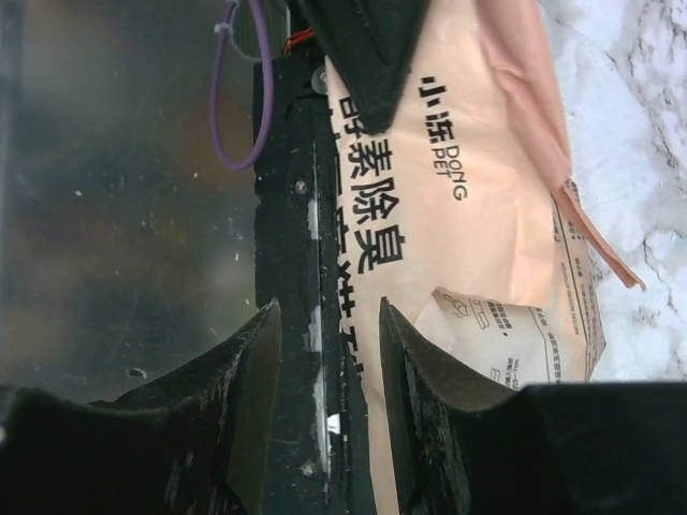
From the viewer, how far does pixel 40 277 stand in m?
0.468

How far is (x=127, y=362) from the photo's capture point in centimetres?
41.4

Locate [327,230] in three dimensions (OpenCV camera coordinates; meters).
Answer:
(-0.016, -0.026, 0.371)

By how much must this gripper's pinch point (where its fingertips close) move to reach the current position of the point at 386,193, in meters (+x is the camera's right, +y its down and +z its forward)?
(0.026, -0.052, 0.057)

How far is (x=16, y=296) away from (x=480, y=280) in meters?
0.521

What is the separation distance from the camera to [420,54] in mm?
200

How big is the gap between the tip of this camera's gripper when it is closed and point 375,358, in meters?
0.046

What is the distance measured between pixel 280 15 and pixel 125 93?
0.198 meters

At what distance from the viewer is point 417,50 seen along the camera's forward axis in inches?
7.89

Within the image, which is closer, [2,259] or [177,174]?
[177,174]

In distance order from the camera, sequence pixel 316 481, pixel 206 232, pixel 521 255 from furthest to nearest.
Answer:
pixel 206 232 → pixel 316 481 → pixel 521 255

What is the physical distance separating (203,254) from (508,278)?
0.297 m

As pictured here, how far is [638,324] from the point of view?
28.8 centimetres

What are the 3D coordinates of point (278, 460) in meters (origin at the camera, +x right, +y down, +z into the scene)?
(-0.057, 0.169, 0.353)

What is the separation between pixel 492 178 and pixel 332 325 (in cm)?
19.9

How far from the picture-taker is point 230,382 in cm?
8.6

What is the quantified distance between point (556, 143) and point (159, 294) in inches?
14.58

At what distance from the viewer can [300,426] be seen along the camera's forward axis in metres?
0.352

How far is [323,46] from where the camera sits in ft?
0.655

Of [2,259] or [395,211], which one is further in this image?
[2,259]

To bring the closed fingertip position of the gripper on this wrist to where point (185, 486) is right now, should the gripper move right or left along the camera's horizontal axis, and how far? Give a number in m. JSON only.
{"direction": "left", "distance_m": 0.019}

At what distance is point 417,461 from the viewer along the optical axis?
0.080 metres

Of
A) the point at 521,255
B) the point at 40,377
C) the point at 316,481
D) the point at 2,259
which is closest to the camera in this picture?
the point at 521,255

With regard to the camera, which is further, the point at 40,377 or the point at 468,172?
the point at 40,377

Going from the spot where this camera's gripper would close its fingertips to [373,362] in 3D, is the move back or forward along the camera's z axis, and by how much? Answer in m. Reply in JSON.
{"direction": "forward", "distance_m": 0.035}

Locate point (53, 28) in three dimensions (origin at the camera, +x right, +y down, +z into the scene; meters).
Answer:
(-0.367, -0.290, 0.522)

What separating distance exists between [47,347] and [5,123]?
29.6cm
